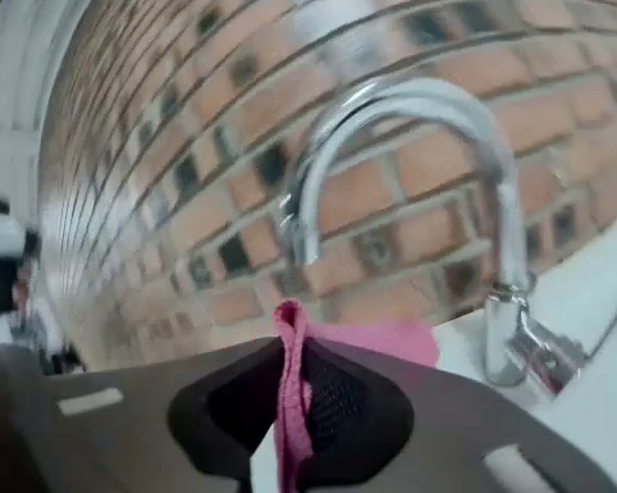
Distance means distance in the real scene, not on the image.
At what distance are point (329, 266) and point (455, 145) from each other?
0.170 meters

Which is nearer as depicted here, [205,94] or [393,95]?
[393,95]

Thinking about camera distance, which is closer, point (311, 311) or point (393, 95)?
point (393, 95)

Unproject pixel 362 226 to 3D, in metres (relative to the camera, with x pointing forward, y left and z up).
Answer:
(0.185, -0.053, 0.020)

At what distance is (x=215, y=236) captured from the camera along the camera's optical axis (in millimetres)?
234

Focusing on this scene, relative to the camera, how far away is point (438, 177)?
0.153 meters

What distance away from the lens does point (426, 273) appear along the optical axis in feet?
0.591

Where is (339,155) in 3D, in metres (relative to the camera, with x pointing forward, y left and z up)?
(0.171, -0.030, 0.085)

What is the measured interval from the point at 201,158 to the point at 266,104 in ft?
0.344

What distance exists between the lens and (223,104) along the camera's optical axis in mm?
181

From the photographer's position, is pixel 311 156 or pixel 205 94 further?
pixel 205 94

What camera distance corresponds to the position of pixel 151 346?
385mm

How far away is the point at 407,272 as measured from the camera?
185mm

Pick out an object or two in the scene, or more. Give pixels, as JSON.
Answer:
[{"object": "chrome gooseneck faucet", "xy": [489, 177]}, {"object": "pink cloth", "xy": [295, 404]}]

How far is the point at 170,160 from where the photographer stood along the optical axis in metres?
0.222

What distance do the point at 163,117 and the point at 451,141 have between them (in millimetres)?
357

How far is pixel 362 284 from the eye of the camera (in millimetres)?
201

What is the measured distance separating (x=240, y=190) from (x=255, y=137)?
0.199 feet
